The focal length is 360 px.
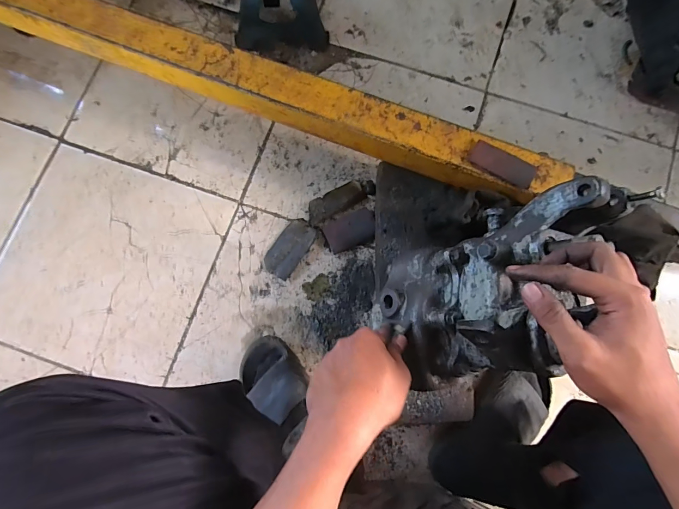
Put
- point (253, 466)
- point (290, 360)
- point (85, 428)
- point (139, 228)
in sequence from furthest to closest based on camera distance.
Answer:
point (139, 228) → point (290, 360) → point (253, 466) → point (85, 428)

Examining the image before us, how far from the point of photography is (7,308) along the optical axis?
0.650 m

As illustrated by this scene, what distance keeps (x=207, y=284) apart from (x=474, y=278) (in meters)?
0.488

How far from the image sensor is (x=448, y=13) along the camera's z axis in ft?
2.515

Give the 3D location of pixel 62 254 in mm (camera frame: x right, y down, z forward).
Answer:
(-518, -1, 675)

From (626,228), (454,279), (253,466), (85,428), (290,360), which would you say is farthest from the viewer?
(290,360)

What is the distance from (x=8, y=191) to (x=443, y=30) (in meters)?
0.924

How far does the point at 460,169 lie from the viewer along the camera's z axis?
0.566 m

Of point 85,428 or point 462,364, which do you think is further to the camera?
point 462,364

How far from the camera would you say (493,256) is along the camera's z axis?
1.253 feet

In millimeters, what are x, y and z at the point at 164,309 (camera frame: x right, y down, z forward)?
(-324, 102, 671)

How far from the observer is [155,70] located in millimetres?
601

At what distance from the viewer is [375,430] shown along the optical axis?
305mm

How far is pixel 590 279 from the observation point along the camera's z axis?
0.930 feet

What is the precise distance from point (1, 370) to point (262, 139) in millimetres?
627

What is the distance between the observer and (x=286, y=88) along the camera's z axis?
0.572m

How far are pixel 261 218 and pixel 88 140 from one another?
1.216 feet

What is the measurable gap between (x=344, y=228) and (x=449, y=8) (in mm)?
524

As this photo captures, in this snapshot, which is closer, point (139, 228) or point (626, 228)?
point (626, 228)

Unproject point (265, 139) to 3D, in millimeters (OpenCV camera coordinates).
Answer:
(-150, -232, 727)

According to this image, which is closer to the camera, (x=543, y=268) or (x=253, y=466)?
(x=543, y=268)

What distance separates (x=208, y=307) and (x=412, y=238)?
1.304ft

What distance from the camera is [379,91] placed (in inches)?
29.20
